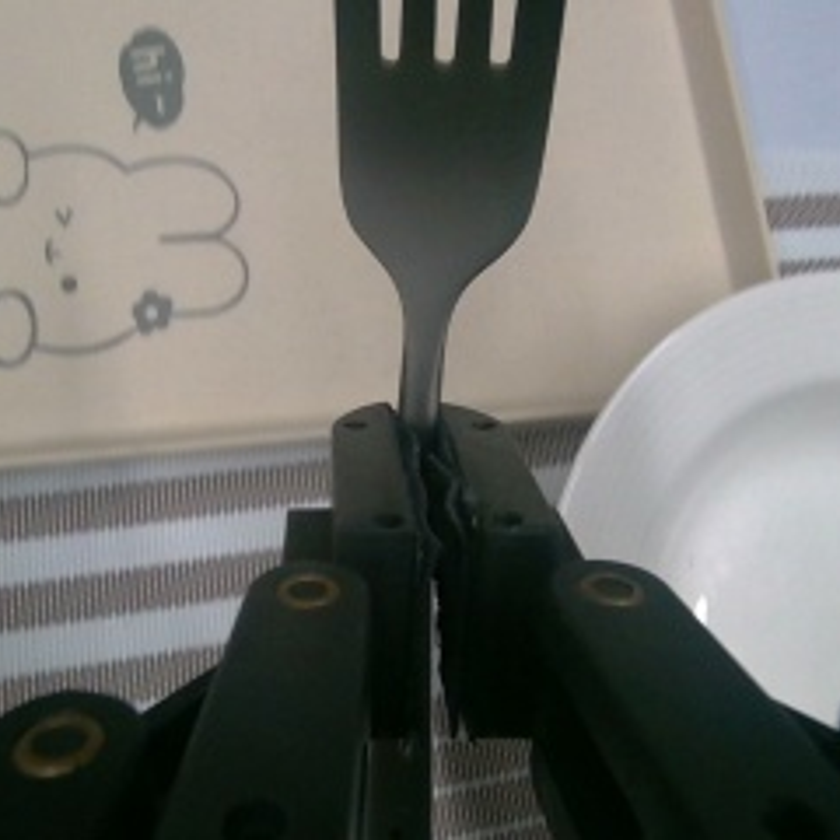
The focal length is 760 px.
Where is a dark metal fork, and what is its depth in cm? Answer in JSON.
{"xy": [446, 180], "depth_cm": 9.4}
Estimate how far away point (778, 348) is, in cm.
20.8
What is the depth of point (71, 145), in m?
0.217
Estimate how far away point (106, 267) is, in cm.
21.2
